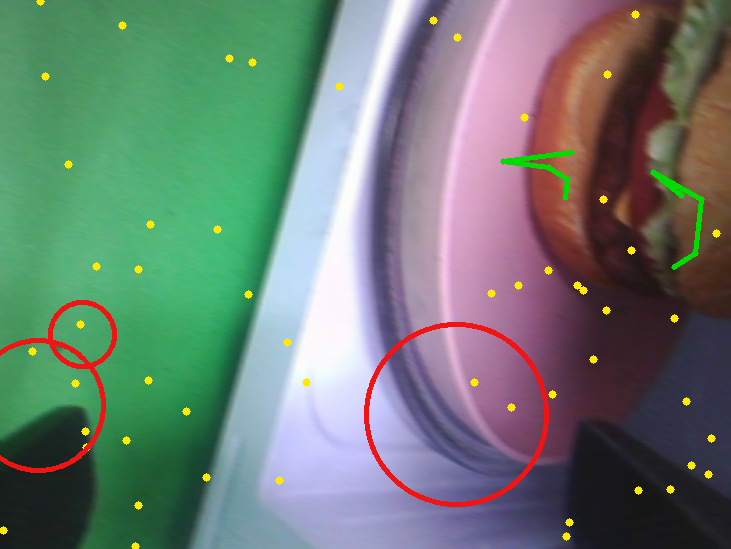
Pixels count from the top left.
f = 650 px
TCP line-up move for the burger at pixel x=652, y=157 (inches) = 4 right; 2 up
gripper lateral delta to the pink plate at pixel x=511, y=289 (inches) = 3 right
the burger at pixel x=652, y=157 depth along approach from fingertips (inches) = 4
